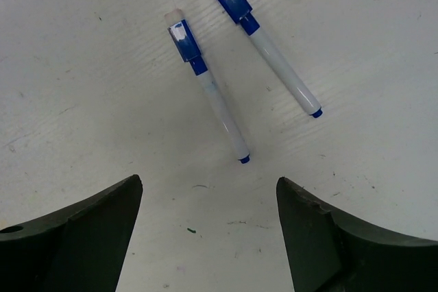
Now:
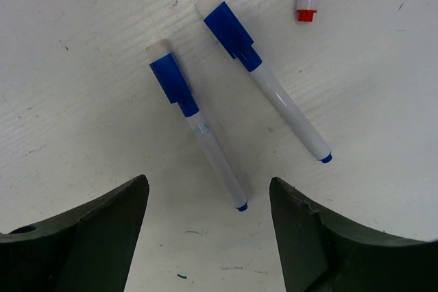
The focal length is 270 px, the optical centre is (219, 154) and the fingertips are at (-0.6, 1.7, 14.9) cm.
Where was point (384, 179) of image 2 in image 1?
[370, 135]
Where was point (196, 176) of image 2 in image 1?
[204, 130]
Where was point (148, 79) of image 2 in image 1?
[166, 44]
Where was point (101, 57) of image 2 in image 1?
[128, 26]
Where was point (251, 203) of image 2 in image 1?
[253, 157]
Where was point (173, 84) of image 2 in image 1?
[187, 46]
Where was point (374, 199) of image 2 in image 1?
[363, 154]
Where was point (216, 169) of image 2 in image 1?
[222, 124]
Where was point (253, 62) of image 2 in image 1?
[252, 27]
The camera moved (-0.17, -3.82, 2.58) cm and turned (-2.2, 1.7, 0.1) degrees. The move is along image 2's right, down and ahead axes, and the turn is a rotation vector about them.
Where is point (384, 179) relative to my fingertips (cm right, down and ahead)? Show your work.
Match in image 1: (370, 135)
Lens distortion: small
Without the rotation = (370, 135) rotated by (2.2, -1.7, -0.1) degrees = (360, 125)
Parallax in y = 125 - 179 = -54 px
Pixels from centre = 125 - 154 = -29 px
Depth = (focal length * move down - pixels from centre * move ahead) / parallax = (270 * (-3.82) - (-29) * 2.58) / (-54) = (-1031.4 - (-74.82)) / (-54) = -956.58 / (-54) = 17.7 cm
Right of the camera ≈ 11.0 cm
Down from the camera ≈ 1.7 cm
Offset = (right, down, depth) - fingertips = (11.0, 1.7, 17.7) - (-0.6, 1.7, 14.9) = (11.6, 0.0, 2.8) cm
Between the fingers? no
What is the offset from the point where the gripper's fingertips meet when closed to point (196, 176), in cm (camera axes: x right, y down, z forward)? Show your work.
Match in image 1: (204, 130)
Lens distortion: small
Without the rotation = (204, 130) rotated by (2.2, -1.7, -0.1) degrees = (196, 119)
Parallax in y = 119 - 176 = -57 px
Pixels from centre = 119 - 154 = -35 px
Depth = (focal length * move down - pixels from centre * move ahead) / parallax = (270 * (-3.82) - (-35) * 2.58) / (-57) = (-1031.4 - (-90.3)) / (-57) = -941.1 / (-57) = 16.5 cm
Right of the camera = (x - centre x) * depth / focal length = (196 - 219) * 16.5 / 270 = -1.4 cm
Down from the camera = (y - centre y) * depth / focal length = (176 - 154) * 16.5 / 270 = 1.3 cm
Offset = (right, down, depth) - fingertips = (-1.4, 1.3, 16.5) - (-0.6, 1.7, 14.9) = (-0.8, -0.4, 1.6) cm
Between the fingers? maybe
